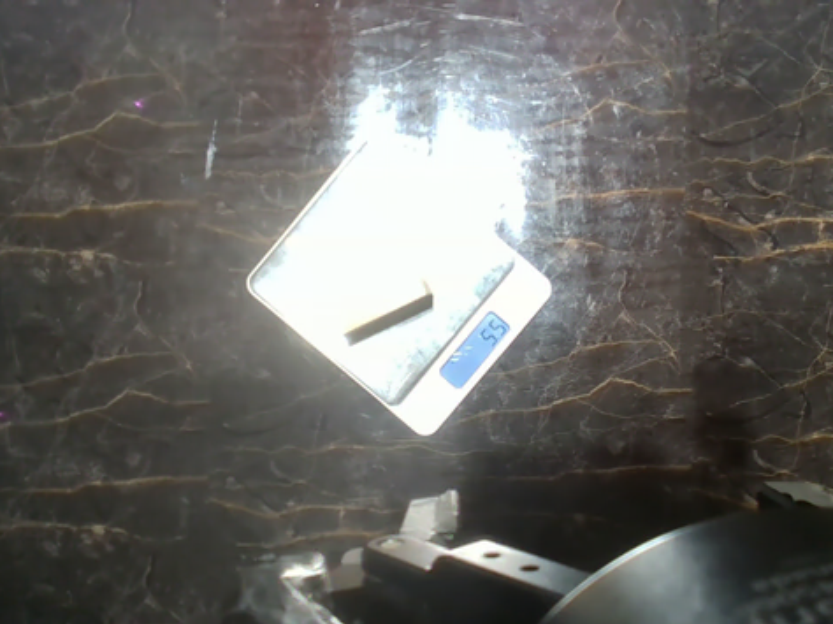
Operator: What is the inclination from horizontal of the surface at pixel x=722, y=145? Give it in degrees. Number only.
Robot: 0
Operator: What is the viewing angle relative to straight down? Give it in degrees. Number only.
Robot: 4
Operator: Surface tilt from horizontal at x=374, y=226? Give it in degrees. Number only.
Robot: 4
